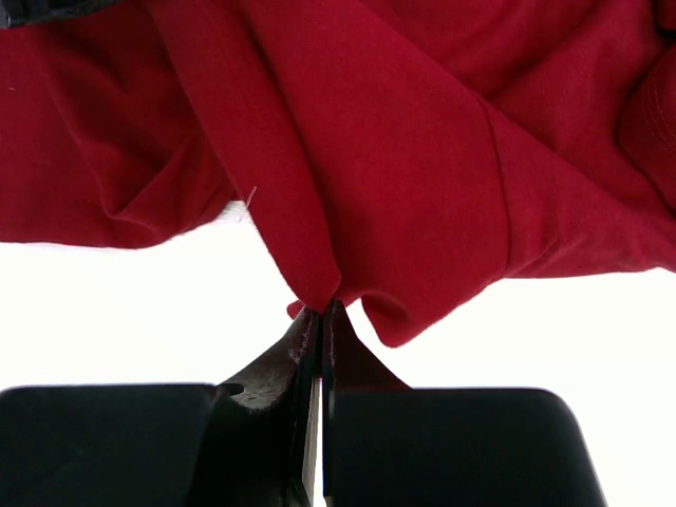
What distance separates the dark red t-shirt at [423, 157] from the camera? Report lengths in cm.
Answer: about 16.1 centimetres
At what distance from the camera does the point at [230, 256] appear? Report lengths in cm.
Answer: about 21.4 centimetres
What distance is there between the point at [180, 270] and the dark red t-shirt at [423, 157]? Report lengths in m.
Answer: about 0.136 metres
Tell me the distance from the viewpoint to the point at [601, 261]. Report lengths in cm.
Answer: about 19.7 centimetres
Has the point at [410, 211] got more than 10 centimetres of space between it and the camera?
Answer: yes
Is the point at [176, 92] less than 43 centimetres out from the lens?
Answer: yes
